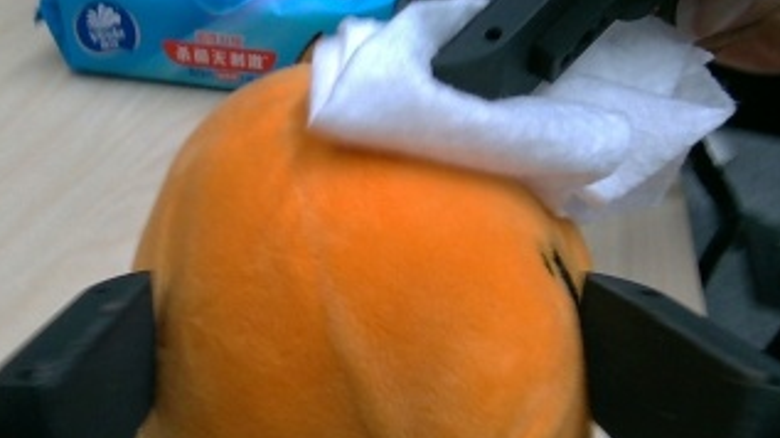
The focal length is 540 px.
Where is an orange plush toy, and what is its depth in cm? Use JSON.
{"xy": [365, 431], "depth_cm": 7.4}
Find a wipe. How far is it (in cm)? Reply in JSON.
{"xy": [601, 131], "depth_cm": 9.7}
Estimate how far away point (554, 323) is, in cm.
8.4
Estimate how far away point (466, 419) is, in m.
0.085
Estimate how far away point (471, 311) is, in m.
0.088
